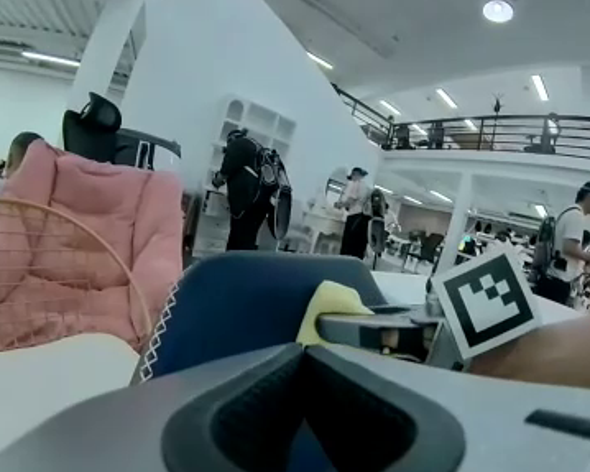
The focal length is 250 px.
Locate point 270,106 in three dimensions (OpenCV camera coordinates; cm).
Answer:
(-33.5, -172.4, 302.1)

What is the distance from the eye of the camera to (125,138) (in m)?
1.368

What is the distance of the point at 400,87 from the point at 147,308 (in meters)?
8.701

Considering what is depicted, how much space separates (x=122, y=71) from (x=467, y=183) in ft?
23.631

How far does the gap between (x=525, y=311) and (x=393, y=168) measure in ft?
22.448

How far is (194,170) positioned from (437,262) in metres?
4.911

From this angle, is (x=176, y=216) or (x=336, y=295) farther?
(x=176, y=216)

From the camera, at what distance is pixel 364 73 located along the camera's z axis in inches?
291.38

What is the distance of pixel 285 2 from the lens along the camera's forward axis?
507.7 cm

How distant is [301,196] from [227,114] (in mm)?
1566

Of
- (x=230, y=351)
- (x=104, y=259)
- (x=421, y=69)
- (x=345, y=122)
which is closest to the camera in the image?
(x=230, y=351)

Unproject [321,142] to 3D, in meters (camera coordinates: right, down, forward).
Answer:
(0.401, -1.443, 3.617)

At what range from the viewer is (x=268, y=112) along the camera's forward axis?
115.21 inches

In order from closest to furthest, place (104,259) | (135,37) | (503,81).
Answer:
(104,259), (135,37), (503,81)

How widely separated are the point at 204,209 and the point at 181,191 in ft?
4.610

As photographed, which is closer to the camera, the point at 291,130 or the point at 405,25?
the point at 291,130

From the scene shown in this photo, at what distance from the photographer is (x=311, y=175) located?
364.5cm

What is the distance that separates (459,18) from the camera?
3.806m

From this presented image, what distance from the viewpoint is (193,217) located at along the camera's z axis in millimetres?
2501

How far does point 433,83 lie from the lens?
19.331ft

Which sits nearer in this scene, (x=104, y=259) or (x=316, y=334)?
(x=316, y=334)

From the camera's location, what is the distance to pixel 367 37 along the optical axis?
5.719 meters

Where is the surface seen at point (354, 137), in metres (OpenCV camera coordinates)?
(1.022, -1.709, 4.002)
